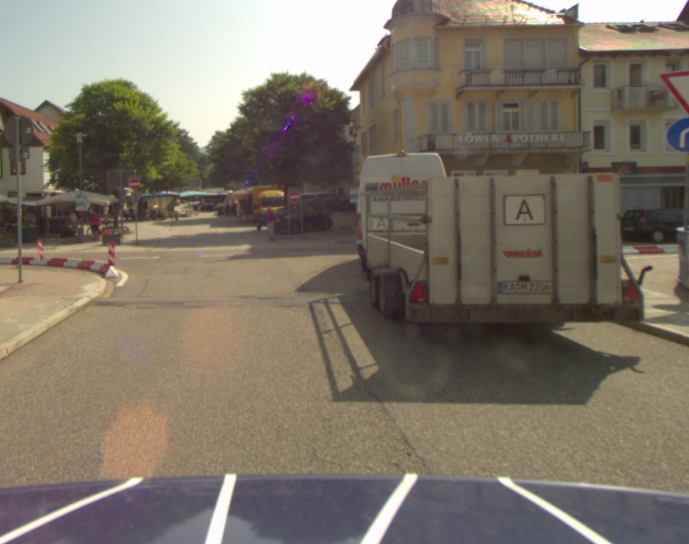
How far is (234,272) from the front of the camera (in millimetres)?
13854

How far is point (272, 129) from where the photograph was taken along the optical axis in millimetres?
29612

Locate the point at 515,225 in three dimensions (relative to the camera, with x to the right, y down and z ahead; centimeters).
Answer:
(159, -48, 567)

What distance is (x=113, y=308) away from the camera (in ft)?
27.7

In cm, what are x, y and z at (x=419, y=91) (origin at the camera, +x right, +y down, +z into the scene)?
(348, -897, 2694)

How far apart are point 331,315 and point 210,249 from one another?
53.4ft

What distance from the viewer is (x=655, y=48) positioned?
2951 centimetres

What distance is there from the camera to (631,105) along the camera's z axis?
94.9 feet

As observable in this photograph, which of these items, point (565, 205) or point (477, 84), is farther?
point (477, 84)

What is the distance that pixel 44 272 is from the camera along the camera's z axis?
1481 cm

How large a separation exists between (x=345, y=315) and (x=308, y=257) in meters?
10.3

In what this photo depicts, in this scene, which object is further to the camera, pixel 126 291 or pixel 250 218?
pixel 250 218

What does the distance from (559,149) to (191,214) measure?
1433 inches

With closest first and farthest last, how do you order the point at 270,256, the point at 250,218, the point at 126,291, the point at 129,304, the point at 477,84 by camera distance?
the point at 129,304, the point at 126,291, the point at 270,256, the point at 477,84, the point at 250,218

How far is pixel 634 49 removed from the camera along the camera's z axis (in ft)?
95.4

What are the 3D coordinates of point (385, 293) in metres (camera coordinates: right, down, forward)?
(0.42, 0.25, 6.97)

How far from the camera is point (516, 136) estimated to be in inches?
1063

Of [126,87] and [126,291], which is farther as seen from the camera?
[126,87]

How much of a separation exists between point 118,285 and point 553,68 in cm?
2563

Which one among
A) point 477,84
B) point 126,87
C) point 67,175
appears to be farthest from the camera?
point 126,87

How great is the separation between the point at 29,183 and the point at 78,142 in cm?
1329

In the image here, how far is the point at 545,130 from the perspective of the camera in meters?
29.0

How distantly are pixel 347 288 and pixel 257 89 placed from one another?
82.9 feet
